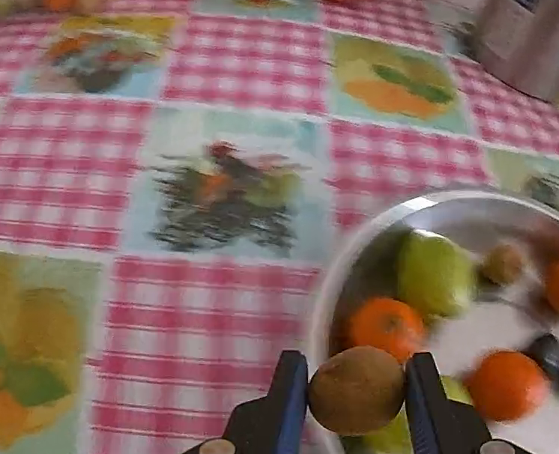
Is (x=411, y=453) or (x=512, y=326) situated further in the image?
(x=512, y=326)

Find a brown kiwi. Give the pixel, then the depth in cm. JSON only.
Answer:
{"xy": [356, 389], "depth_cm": 11.1}

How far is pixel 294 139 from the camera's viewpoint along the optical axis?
12.20 inches

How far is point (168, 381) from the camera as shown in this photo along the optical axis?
0.209 meters

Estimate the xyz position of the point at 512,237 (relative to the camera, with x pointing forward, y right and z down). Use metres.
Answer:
(0.269, 0.150, 0.006)

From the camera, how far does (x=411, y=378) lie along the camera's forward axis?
10.7 centimetres

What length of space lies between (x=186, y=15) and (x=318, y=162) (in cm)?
20.6

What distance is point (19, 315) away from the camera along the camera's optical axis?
0.708ft

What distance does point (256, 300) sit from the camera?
0.787 ft

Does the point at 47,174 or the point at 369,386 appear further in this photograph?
the point at 47,174

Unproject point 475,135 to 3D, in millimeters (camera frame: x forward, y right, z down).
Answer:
(340, 155, -75)

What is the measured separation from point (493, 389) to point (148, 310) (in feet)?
0.581

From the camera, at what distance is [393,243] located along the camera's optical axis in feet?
0.814

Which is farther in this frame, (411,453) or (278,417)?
(411,453)

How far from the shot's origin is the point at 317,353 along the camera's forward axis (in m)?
0.194

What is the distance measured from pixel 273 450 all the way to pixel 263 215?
19.8cm

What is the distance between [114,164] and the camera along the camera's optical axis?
280 mm

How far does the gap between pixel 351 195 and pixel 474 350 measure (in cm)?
12.2
